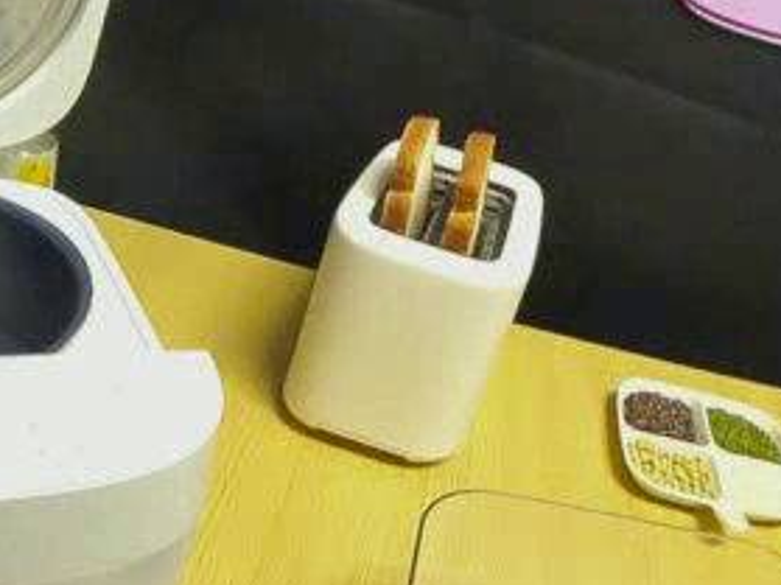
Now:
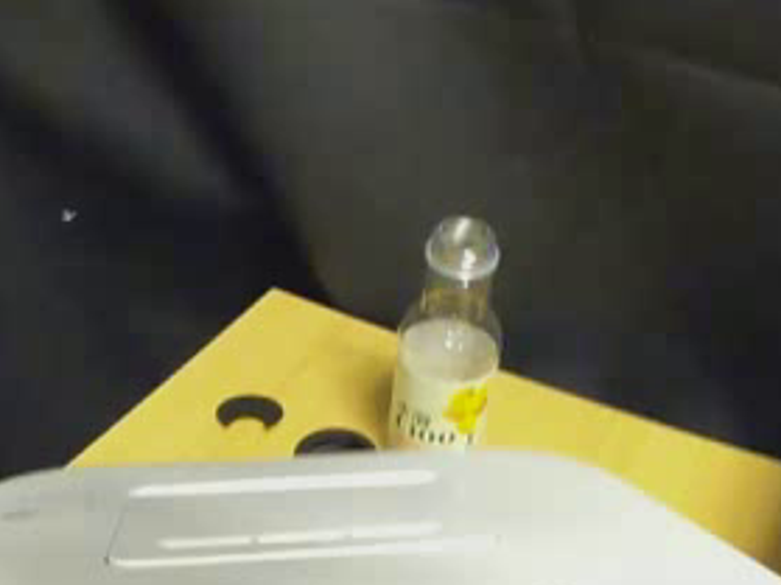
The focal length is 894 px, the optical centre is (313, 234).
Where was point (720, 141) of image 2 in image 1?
[230, 8]
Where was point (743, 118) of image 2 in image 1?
out of view
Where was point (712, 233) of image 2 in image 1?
[226, 81]
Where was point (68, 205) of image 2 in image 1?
out of view
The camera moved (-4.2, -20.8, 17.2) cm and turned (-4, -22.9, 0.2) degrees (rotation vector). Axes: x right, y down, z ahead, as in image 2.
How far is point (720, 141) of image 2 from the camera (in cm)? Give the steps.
Same point in image 1: (230, 8)
Lens distortion: too large to triangulate
Depth ~ 54.1 cm
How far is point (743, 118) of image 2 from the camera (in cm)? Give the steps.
Same point in image 1: out of view, so can't triangulate
Depth ~ 52.8 cm
